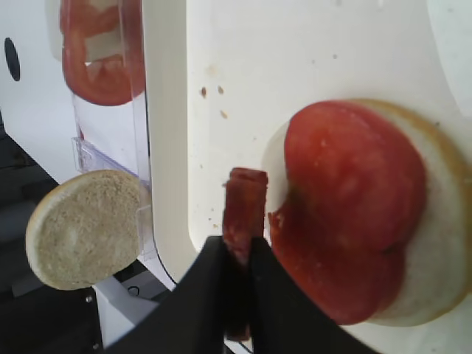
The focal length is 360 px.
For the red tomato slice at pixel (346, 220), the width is 2.0 inches.
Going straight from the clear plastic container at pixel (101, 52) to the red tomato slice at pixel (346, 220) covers 6.9 inches.
